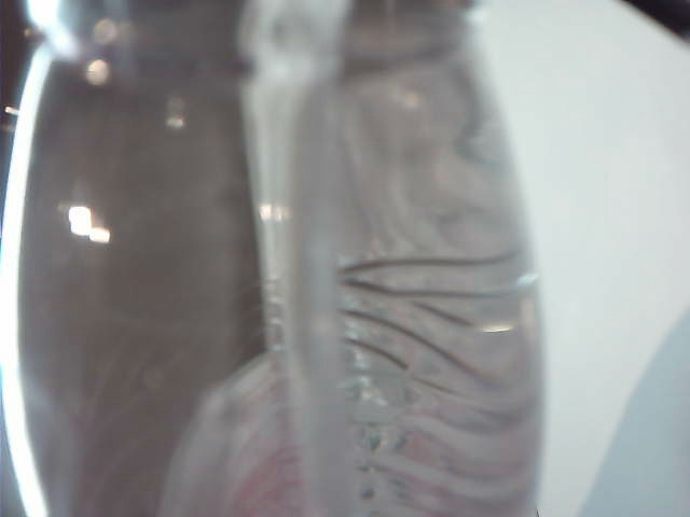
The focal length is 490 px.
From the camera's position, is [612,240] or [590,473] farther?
[590,473]

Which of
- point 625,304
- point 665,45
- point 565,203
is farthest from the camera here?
point 565,203

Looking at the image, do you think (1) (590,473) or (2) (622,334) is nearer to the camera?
(2) (622,334)

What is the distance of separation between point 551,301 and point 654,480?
0.253 ft

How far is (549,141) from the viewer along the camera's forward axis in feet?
0.668

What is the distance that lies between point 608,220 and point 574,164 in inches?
1.08

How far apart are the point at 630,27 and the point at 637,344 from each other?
0.107m

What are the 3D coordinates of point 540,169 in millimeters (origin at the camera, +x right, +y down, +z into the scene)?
(81, -39, 212)

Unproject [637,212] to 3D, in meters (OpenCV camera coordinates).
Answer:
(0.095, -0.016, 0.166)

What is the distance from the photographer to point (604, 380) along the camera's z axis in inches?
7.67

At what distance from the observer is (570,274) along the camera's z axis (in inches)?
8.03

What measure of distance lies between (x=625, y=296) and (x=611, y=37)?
0.089 m

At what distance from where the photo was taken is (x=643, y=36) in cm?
15.2

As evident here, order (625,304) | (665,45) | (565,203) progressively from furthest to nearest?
(565,203), (625,304), (665,45)

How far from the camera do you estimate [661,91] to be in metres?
0.149

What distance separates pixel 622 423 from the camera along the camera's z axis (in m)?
0.188

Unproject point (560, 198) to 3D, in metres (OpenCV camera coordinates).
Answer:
(0.085, -0.025, 0.203)

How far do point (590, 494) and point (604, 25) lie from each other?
0.190m

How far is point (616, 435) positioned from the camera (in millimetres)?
194

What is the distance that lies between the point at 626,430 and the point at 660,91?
12.3 centimetres

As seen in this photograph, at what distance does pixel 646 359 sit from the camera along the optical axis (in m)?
0.172

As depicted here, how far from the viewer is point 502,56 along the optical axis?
8.89 inches
